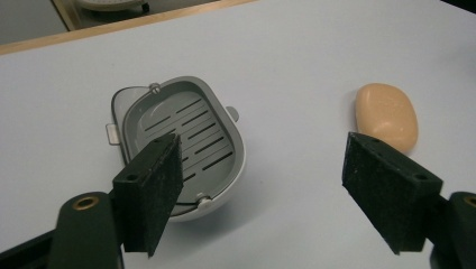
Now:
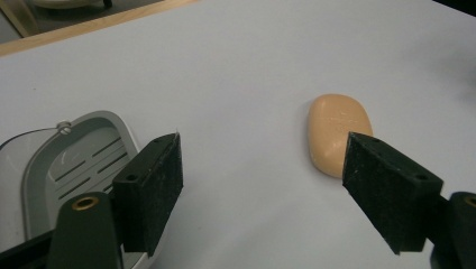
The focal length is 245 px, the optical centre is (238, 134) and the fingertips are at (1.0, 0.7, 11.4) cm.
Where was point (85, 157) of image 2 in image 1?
[171, 113]
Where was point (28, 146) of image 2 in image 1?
[132, 98]
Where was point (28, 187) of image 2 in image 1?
[127, 131]
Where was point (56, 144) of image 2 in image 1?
[148, 100]
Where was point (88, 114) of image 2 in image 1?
[174, 79]
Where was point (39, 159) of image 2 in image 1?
[134, 112]
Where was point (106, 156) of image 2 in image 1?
[188, 113]
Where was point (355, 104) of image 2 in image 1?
[400, 93]
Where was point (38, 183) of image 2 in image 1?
[132, 130]
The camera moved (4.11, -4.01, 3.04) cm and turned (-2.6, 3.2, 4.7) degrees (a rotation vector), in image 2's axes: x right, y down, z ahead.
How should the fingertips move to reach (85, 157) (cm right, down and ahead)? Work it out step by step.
Match in image 1: (171, 113)
Lens distortion: small
Without the rotation = (171, 113) rotated by (2.6, -3.2, -4.7) degrees = (154, 108)
Shift in x = 154 − 85 = 69 px
Pixels from centre = 154 − 238 = -84 px
Depth = (focal length × move right − pixels from centre × move ahead) ÷ shift = (245 × 4.11 − (-84) × 3.04) ÷ 69 = (1006.95 − (-255.36)) ÷ 69 = 1262.31 ÷ 69 = 18.3 cm
Right of the camera = (x − centre x) × depth ÷ focal length = (85 − 238) × 18.3 ÷ 245 = -11.4 cm
Down from the camera = (y − centre y) × depth ÷ focal length = (157 − 134) × 18.3 ÷ 245 = 1.7 cm
From the fingertips = (right, down, depth) − fingertips = (-11.4, 1.7, 18.3) − (1.0, 0.7, 11.4) = (-12.4, 1.0, 6.9) cm
Between the fingers? no
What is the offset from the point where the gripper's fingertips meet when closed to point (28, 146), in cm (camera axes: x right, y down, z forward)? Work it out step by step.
Match in image 1: (132, 98)
Lens distortion: small
Without the rotation = (132, 98) rotated by (2.6, -3.2, -4.7) degrees = (111, 95)
Shift in x = 111 − 28 = 83 px
Pixels from centre = 111 − 238 = -127 px
Depth = (focal length × move right − pixels from centre × move ahead) ÷ shift = (245 × 4.11 − (-127) × 3.04) ÷ 83 = (1006.95 − (-386.08)) ÷ 83 = 1393.03 ÷ 83 = 16.8 cm
Right of the camera ≈ -14.6 cm
Down from the camera ≈ 0.8 cm
From the fingertips = (right, down, depth) − fingertips = (-14.6, 0.8, 16.8) − (1.0, 0.7, 11.4) = (-15.6, 0.1, 5.4) cm
Between the fingers? no
